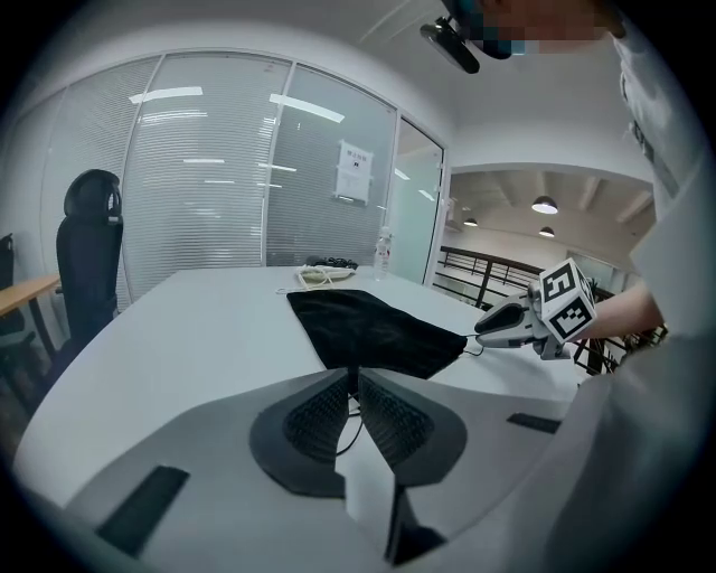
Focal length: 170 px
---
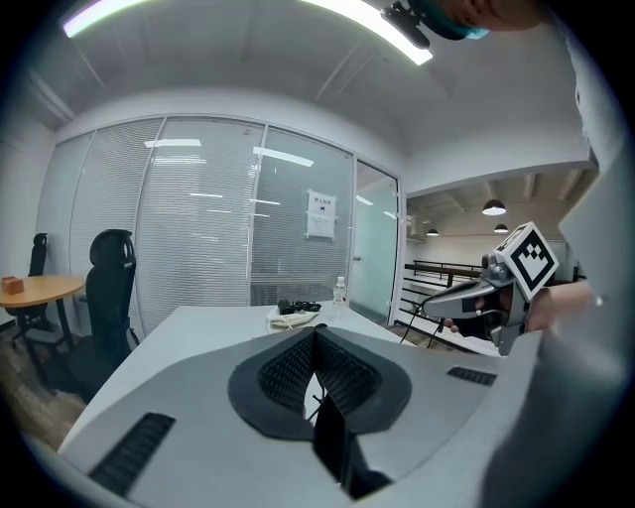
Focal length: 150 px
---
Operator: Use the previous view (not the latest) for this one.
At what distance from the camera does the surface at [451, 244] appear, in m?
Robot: 3.28 m
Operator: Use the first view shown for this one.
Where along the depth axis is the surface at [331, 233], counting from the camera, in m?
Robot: 1.40 m
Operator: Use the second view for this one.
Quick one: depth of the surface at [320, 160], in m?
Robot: 1.52 m
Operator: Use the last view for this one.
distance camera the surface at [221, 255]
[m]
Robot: 1.17 m
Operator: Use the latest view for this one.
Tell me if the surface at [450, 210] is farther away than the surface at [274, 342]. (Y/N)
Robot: Y
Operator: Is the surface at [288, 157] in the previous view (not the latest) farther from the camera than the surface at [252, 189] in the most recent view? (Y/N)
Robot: N
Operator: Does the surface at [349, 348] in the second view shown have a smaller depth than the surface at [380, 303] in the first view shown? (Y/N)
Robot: Y
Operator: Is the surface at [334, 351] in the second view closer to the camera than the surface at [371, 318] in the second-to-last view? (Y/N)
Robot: Y
